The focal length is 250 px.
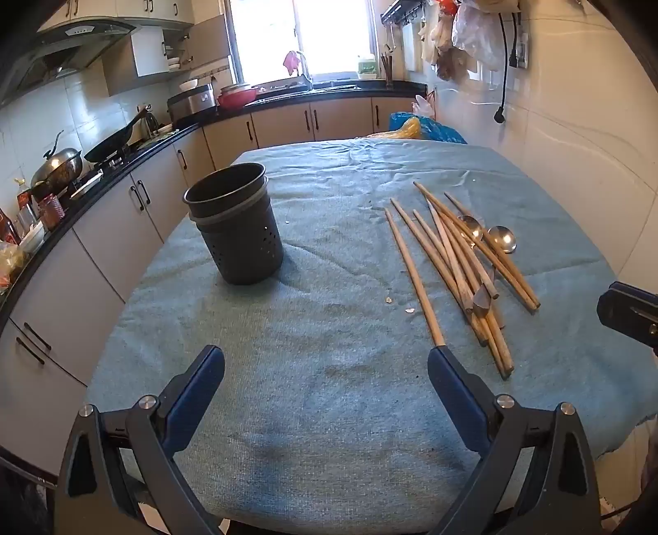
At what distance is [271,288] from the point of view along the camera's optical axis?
0.244 metres

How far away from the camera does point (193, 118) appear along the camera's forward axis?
1.217 m

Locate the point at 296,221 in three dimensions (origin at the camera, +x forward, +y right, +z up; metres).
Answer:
(0.324, -0.040, 0.071)

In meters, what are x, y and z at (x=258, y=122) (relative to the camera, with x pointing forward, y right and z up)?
(1.320, -0.425, 0.950)

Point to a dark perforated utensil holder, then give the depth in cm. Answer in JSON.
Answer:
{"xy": [237, 226], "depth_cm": 20.3}

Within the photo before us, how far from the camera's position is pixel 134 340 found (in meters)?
0.205

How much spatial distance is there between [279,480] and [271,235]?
0.675ft

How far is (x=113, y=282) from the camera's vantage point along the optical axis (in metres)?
0.726

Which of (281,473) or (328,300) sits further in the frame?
(328,300)

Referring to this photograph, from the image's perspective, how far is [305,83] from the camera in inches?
57.98

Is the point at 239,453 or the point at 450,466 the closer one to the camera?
the point at 450,466

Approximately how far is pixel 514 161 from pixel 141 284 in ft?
3.084

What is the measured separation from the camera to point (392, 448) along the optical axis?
0.421ft

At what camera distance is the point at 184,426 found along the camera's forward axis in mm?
66

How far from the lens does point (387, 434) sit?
136 millimetres

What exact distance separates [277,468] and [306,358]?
87 mm

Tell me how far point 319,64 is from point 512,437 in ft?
7.417

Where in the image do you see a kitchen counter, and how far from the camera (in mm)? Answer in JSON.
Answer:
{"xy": [125, 169], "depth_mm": 745}

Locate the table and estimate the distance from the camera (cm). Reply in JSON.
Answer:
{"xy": [329, 391], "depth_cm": 16.4}

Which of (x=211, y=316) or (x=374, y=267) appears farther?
(x=374, y=267)
